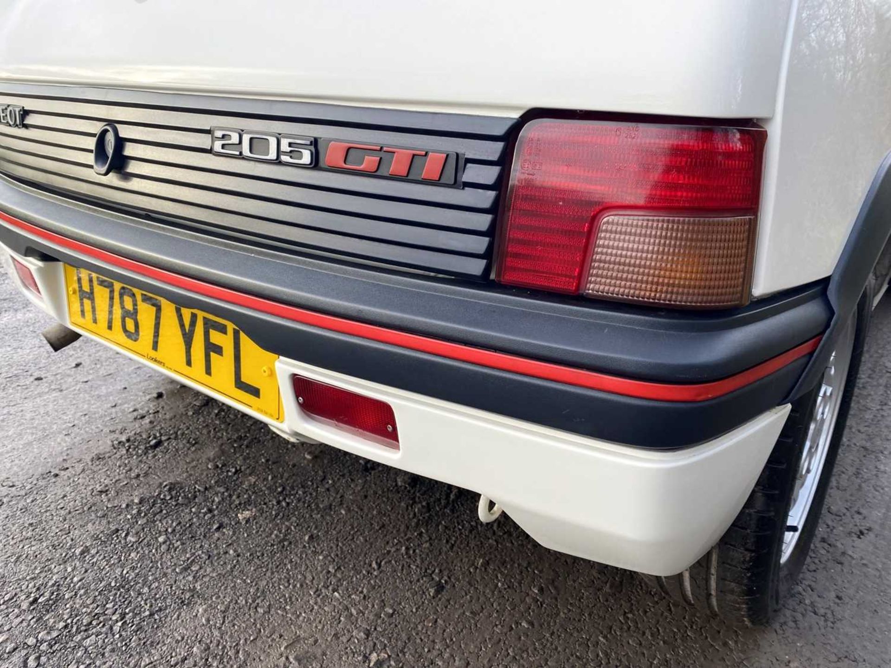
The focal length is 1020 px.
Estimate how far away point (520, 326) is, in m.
1.158
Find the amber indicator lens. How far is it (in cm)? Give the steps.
Pixel: (672, 260)
Edges: (591, 260), (750, 256)
Size in pixels = √((750 - 591)² + (260 - 256)²) = 159 px
Real size ≈ 17.6 cm
Distance from the camera = focal length · real size / size in pixels = 1020 · 17.6 / 159 = 112.9 cm
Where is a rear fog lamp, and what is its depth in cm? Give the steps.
Pixel: (347, 411)
Edges: (294, 387), (398, 434)
Size in pixels = √((398 - 294)² + (434 - 387)²) = 114 px
Real size ≈ 15.0 cm
Distance from the camera = focal length · real size / size in pixels = 1020 · 15.0 / 114 = 134.2 cm
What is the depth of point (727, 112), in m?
1.071
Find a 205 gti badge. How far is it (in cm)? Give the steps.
Pixel: (340, 156)
Edges: (212, 140), (460, 170)
Size in pixels = √((460 - 212)² + (170 - 140)²) = 250 px
Real size ≈ 30.9 cm
Distance from the camera = focal length · real size / size in pixels = 1020 · 30.9 / 250 = 126.1 cm
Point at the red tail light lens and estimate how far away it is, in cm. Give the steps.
Pixel: (643, 208)
Edges: (507, 211), (756, 211)
Size in pixels = 756 - 507 = 249 px
Real size ≈ 27.6 cm
Distance from the camera = focal length · real size / size in pixels = 1020 · 27.6 / 249 = 113.1 cm
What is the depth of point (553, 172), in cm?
115.3
